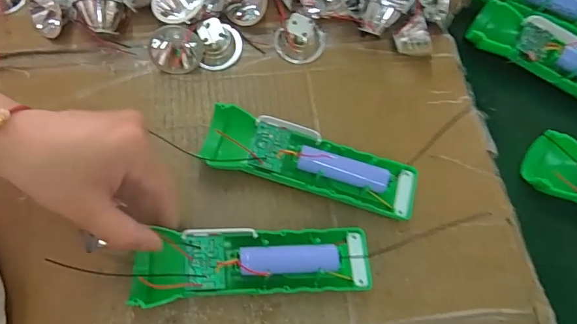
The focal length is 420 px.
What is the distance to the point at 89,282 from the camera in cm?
28.0

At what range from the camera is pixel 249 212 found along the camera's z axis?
0.315m

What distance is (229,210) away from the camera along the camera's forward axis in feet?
1.028

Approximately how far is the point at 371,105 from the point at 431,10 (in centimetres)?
9.6

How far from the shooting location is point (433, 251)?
309mm

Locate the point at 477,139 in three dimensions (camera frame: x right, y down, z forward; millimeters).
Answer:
(148, -18, 342)

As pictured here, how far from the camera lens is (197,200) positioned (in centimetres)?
31.1

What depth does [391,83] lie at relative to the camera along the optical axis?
363mm

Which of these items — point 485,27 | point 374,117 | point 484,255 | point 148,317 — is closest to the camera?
point 148,317

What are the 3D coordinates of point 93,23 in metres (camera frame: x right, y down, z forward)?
(-0.158, -0.112, 0.324)

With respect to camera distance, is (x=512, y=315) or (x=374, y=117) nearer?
(x=512, y=315)

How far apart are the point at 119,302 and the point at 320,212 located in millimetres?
156

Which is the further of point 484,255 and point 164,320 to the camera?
point 484,255

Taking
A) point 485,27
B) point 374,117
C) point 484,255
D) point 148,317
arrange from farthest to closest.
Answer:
point 485,27, point 374,117, point 484,255, point 148,317

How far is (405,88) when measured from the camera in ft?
1.180

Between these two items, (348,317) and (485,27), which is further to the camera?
(485,27)

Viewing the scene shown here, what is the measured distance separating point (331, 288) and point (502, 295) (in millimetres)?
118

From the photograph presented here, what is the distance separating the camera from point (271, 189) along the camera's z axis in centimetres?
32.5

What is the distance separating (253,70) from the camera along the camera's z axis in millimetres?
358

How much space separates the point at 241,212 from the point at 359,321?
0.112m

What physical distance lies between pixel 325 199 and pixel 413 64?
0.146 metres

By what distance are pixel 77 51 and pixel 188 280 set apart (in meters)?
0.220

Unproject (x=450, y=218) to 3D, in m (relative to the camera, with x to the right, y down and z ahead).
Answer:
(0.118, 0.042, 0.317)
